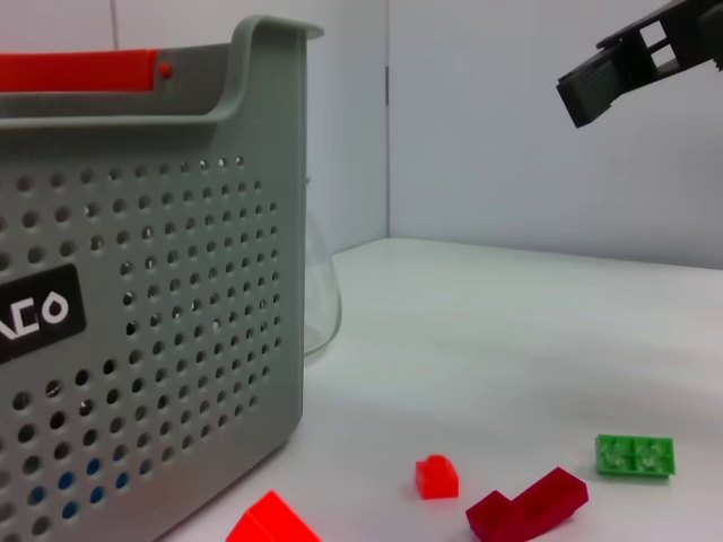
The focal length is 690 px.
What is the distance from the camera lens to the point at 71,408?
0.213 metres

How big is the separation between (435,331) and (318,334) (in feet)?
0.304

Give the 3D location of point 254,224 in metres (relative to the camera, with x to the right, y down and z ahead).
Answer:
(-0.041, -0.021, 0.282)

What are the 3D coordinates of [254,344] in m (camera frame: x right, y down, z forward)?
(-0.042, 0.029, 0.291)

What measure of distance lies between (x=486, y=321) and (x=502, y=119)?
322mm

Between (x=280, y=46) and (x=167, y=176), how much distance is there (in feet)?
0.260

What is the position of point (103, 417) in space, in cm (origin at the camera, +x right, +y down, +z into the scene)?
(-8.1, 4.6, 22.4)

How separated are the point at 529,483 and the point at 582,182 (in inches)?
20.01

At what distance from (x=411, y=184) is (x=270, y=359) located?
0.567 m

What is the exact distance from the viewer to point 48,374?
8.07 inches

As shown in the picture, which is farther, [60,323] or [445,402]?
[445,402]

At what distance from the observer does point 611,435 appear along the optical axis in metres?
0.348

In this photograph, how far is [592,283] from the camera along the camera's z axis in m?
0.631

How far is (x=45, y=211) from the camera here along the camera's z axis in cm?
19.9

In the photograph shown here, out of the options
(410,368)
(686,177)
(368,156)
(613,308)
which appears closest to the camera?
(410,368)

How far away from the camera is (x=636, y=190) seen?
2.367 ft

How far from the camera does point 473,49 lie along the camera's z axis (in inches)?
30.03

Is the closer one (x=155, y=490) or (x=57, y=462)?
(x=57, y=462)

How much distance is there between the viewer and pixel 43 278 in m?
0.200

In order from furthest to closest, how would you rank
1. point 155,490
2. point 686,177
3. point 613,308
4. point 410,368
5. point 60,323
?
point 686,177 → point 613,308 → point 410,368 → point 155,490 → point 60,323

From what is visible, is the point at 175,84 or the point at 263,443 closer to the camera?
the point at 263,443

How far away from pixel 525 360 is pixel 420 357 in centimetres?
6.8

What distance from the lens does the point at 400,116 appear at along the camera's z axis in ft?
2.702
